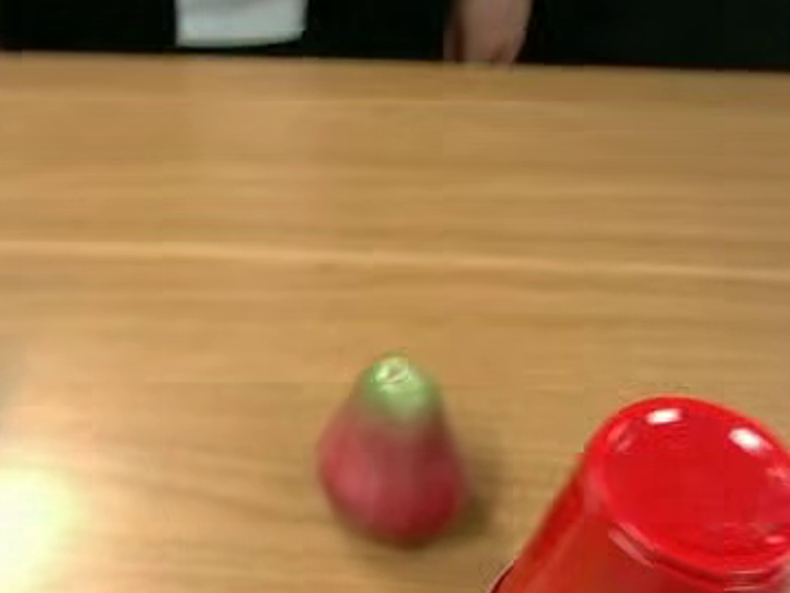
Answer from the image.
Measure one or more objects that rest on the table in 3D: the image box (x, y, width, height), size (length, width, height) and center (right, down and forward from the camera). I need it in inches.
- pink and green fruit: [318, 356, 149, 186], [2.1, 1.4, 3.1], [-0.1, 2.7, 13.0] in

